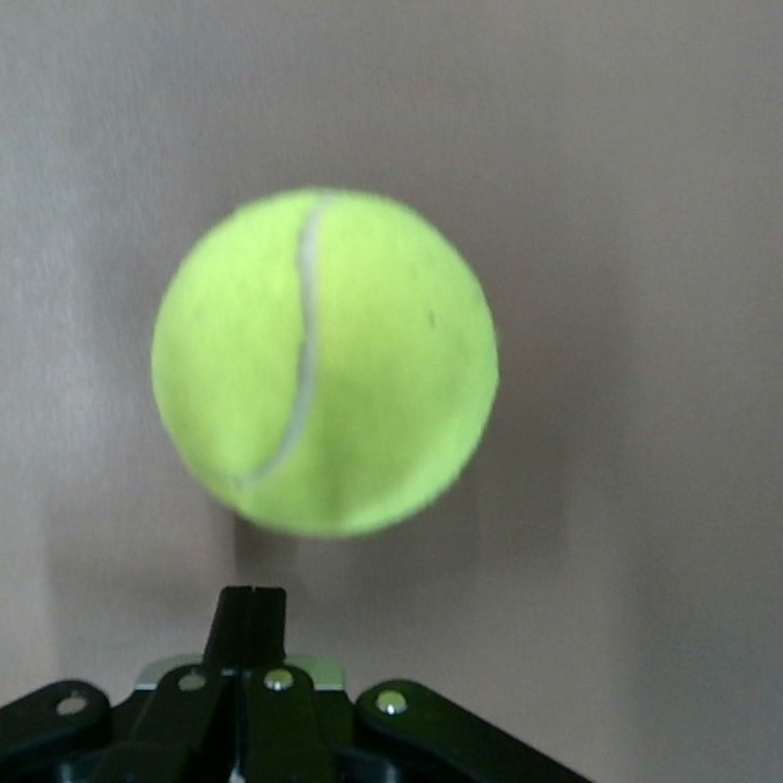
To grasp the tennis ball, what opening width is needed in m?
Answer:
0.065m
